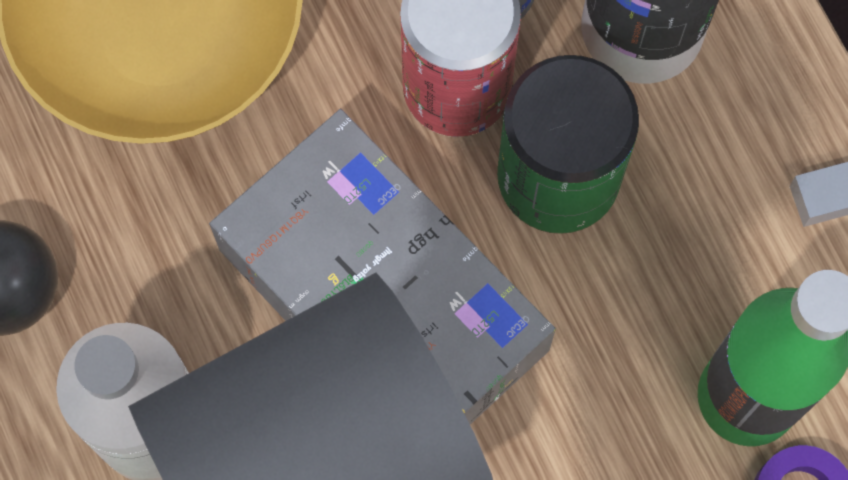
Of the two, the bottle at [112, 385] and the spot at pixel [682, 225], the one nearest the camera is the bottle at [112, 385].
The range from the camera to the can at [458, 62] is 1042 millimetres.
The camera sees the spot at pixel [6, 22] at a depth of 1127 millimetres.
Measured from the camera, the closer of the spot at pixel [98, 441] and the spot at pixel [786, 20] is the spot at pixel [98, 441].
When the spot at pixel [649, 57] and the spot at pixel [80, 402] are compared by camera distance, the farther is the spot at pixel [649, 57].
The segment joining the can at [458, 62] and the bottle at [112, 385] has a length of 260 millimetres.
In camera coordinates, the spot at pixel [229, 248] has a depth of 1090 millimetres.
